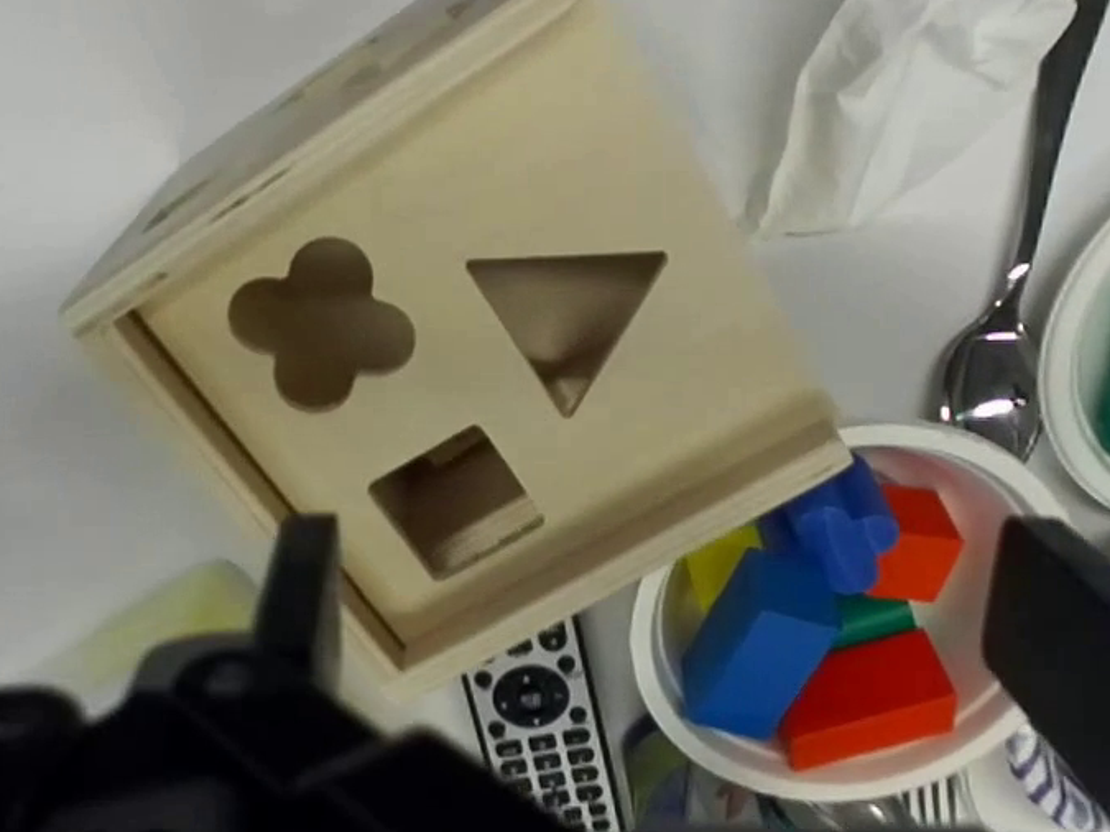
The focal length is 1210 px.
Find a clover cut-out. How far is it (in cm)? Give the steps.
Pixel: (313, 319)
Edge pixels: (286, 274), (356, 379)
Size in pixels = √((356 − 286)² + (379 − 274)²) = 126 px
Real size ≈ 3.2 cm
Depth = focal length × real size / size in pixels = 1210 × 3.2 / 126 = 30.7 cm
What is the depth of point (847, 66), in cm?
36.8
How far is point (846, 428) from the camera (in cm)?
38.6
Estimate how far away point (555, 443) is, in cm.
31.1
